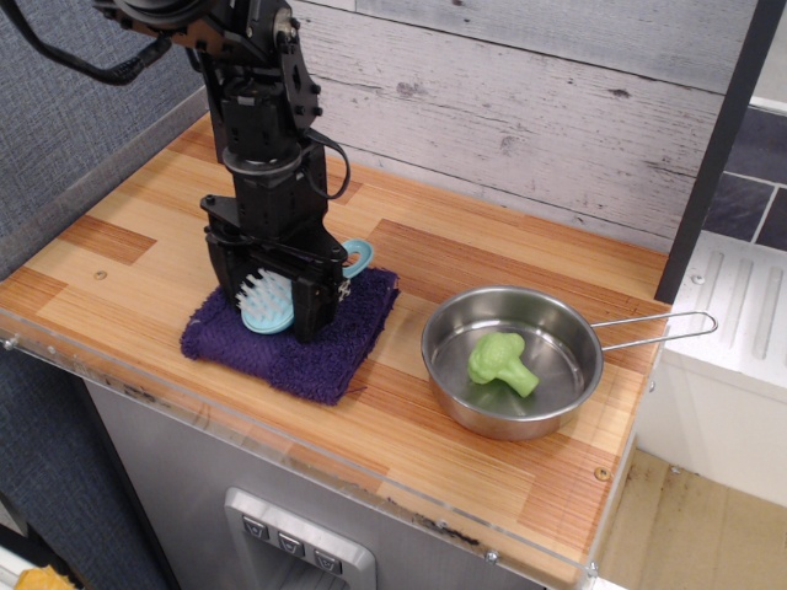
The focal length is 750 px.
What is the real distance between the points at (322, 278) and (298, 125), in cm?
8.2
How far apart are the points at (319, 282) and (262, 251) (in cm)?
4.5
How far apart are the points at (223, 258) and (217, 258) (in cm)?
0.6
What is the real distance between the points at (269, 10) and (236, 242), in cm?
14.8
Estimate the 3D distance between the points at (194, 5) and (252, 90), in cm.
9.5
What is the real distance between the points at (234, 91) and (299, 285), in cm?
10.4
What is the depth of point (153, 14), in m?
0.27
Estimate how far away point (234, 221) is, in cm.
41.3
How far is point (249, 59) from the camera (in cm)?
32.7
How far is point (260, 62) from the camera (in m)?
0.33
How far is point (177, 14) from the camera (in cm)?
26.2
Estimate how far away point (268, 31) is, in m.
0.32
